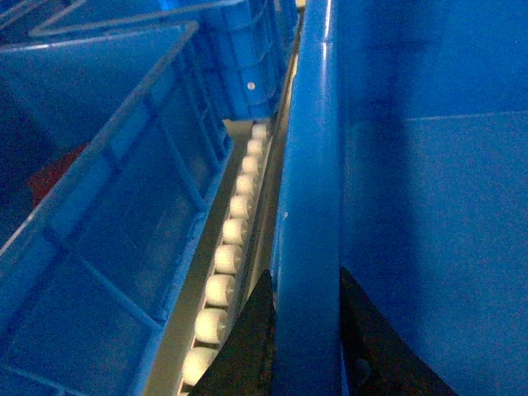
Prompt: Does a rightward nudge carry the blue crate at column 94, row 266 toward the centre or away from the centre of the image?
Response: toward the centre

Prompt: Which side border of the image, right or left, has more space between it and the blue crate at column 94, row 266?
Response: right

